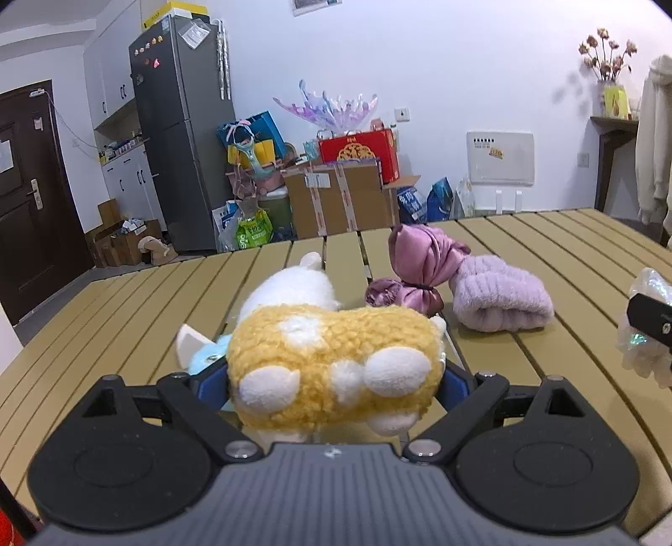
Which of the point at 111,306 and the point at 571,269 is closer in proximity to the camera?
the point at 571,269

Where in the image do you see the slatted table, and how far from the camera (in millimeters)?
(567,252), 361 millimeters

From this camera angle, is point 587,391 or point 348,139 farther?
point 348,139

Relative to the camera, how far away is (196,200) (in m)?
1.942

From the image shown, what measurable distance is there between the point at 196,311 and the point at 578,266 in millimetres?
515

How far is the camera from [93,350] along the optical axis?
0.333m

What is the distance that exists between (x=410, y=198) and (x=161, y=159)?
5.691 ft

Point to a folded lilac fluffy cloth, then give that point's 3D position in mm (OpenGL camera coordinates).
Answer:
(500, 294), at (135, -12, -231)

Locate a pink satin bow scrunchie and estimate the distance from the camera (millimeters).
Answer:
(420, 269), 255 millimeters

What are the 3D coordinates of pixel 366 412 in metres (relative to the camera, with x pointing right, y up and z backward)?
(0.012, -0.050, -0.112)

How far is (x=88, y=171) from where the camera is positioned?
2405 millimetres

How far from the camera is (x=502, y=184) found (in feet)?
5.519

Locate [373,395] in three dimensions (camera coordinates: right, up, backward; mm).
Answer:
(14, -42, -110)

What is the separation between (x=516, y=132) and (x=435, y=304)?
1830mm

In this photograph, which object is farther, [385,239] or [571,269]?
[385,239]

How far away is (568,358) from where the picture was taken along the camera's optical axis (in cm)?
20.6

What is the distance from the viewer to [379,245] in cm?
48.1

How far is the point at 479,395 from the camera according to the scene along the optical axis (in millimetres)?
83

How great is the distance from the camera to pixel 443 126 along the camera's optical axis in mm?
1676

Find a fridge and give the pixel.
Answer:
(181, 139)

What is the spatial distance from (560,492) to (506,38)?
2.136 metres
